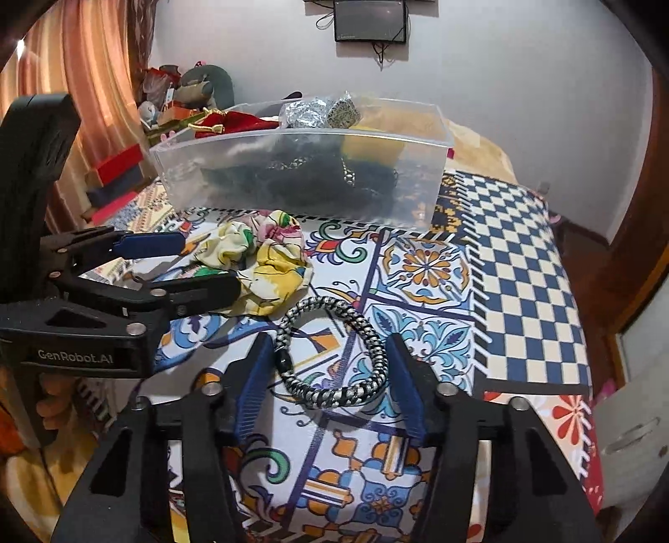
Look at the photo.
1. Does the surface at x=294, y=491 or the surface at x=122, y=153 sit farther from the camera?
the surface at x=122, y=153
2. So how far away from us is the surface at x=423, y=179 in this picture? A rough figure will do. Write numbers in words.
fifteen centimetres
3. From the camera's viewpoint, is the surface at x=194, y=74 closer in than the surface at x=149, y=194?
no
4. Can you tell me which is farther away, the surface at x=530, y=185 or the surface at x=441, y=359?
the surface at x=530, y=185
